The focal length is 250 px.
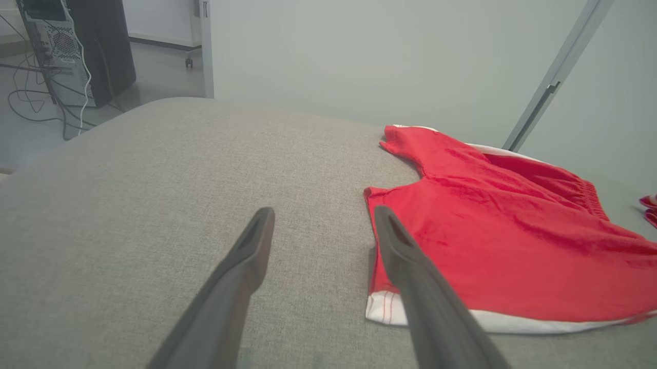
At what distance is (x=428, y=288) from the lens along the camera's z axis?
0.218 feet

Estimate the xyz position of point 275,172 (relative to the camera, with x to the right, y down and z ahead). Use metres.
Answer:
(-0.058, -0.007, 0.291)

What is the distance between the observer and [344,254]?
0.216 meters

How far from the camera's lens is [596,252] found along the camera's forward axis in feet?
0.788

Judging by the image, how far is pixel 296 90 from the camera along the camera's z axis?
714 mm

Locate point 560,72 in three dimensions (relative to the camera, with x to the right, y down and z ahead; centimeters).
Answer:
(66.5, -30.3, 68.0)

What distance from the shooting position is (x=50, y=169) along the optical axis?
24.9 cm

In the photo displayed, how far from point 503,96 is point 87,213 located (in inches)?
36.29

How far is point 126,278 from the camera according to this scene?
17.3 centimetres

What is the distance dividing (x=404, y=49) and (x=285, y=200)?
590mm

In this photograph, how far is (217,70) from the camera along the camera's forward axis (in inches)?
26.89

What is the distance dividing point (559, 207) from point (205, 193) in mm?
379

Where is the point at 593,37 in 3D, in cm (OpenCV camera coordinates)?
(72.2, -38.5, 62.8)

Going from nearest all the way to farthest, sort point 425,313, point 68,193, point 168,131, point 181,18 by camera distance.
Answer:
point 425,313 < point 68,193 < point 168,131 < point 181,18

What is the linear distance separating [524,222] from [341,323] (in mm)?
235

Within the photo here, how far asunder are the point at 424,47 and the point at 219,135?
1.894ft

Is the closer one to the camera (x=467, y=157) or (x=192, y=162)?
(x=192, y=162)

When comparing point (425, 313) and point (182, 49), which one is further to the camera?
point (182, 49)

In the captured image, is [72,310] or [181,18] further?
[181,18]

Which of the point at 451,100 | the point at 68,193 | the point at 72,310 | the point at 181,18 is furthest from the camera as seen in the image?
the point at 181,18

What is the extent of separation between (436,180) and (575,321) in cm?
17.7

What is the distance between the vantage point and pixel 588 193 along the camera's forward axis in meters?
0.310

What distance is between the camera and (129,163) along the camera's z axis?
27.1 cm
